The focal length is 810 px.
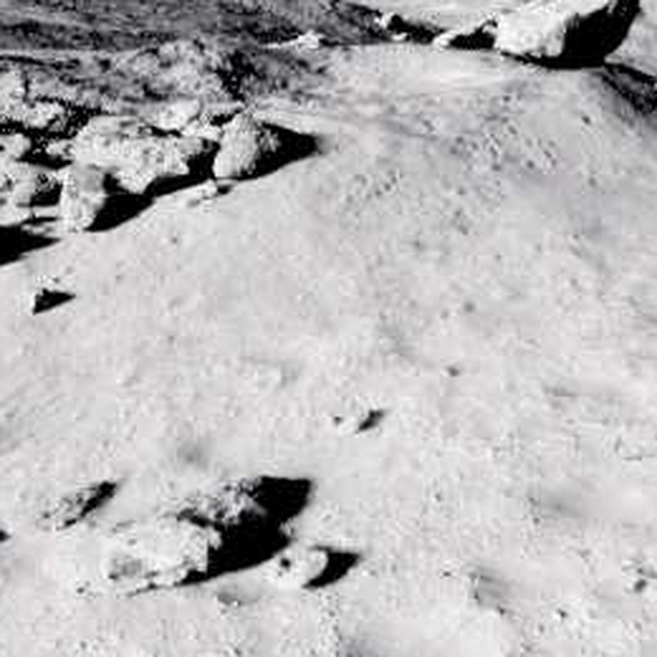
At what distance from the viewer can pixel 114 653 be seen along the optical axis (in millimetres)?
6020

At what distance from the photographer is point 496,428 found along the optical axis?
8049 mm

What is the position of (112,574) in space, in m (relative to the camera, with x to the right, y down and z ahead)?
(-1.78, 2.06, 6.69)

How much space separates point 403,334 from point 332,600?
5.02 m

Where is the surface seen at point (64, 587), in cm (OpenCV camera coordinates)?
(-224, 224, 692)

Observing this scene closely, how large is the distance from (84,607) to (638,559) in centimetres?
445

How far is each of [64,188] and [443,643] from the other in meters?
13.6

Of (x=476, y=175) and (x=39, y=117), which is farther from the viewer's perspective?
(x=39, y=117)

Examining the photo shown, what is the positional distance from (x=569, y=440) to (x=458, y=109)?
1475 centimetres

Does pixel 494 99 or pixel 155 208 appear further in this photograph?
pixel 494 99

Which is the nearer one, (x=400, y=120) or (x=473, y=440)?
(x=473, y=440)

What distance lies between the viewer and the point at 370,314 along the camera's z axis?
1134cm

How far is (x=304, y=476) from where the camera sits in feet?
26.0

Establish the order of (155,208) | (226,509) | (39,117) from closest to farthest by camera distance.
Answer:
(226,509) < (155,208) < (39,117)

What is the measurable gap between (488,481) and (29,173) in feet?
47.5

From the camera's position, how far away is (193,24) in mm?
85894

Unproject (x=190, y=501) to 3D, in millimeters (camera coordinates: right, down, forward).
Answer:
(-1236, 1603, 7379)

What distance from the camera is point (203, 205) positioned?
1626 cm

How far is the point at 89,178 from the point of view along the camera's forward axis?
16903 millimetres

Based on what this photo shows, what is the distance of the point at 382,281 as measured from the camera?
12506 mm

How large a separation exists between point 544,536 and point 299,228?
31.0 ft

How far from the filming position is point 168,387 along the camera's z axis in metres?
10.6

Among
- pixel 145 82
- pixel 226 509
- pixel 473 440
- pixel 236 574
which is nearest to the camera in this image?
pixel 236 574
